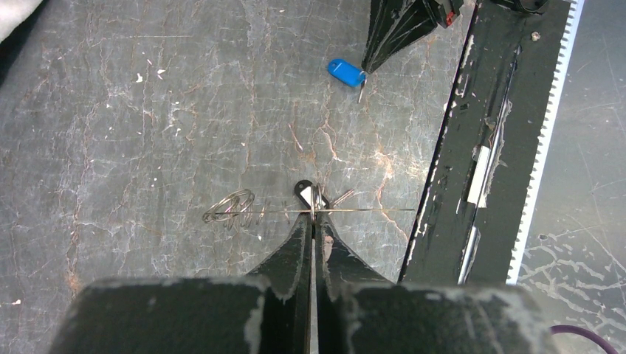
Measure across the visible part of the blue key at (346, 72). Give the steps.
Physical span ≈ 4.5 cm
Opposite edges: (329, 63), (363, 82)
Apparent span = sqrt((363 - 329)^2 + (82 - 63)^2) = 39 px
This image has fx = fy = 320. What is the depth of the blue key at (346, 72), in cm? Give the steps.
Depth = focal length * physical span / apparent span = 320 * 4.5 / 39 = 36.9 cm
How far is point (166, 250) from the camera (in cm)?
34.2
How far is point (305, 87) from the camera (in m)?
0.372
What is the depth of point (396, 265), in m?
0.355
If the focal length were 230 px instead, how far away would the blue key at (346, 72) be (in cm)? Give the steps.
Depth = focal length * physical span / apparent span = 230 * 4.5 / 39 = 26.5 cm
